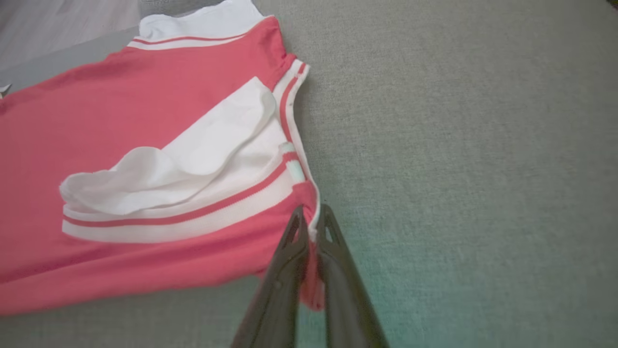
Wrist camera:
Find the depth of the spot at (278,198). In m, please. 0.144
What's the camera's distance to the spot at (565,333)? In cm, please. 11.8
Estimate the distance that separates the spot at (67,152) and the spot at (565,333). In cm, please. 37.4
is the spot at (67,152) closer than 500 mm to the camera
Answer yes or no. yes
